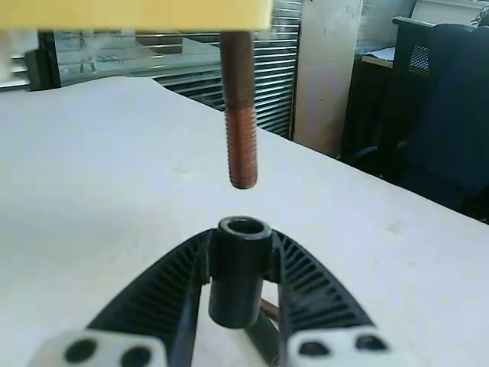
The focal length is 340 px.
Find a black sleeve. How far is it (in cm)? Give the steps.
Position in the image: (239, 268)
Endpoints: (221, 325), (251, 218)
Apparent size = √((251 − 221)² + (325 − 218)²) = 111 px
True size ≈ 4.2 cm
Distance from the camera = focal length × true size ÷ apparent size = 340 × 4.2 ÷ 111 = 12.9 cm
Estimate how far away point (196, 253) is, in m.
0.115
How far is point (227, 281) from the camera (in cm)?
12.5
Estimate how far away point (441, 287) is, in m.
0.327
